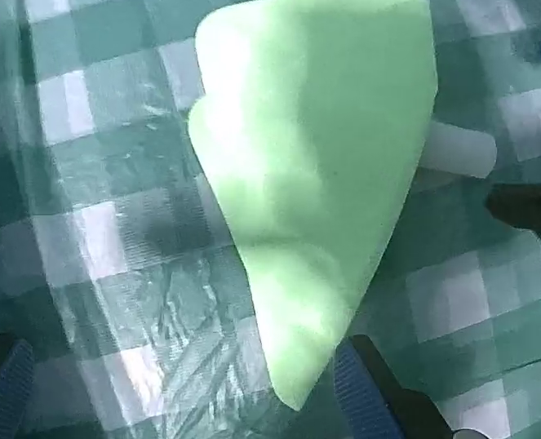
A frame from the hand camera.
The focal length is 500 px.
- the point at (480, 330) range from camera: 20 centimetres
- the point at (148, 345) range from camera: 19 centimetres
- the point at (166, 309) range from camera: 19 centimetres
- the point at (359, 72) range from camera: 19 centimetres
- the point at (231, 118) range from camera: 19 centimetres
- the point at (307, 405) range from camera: 19 centimetres
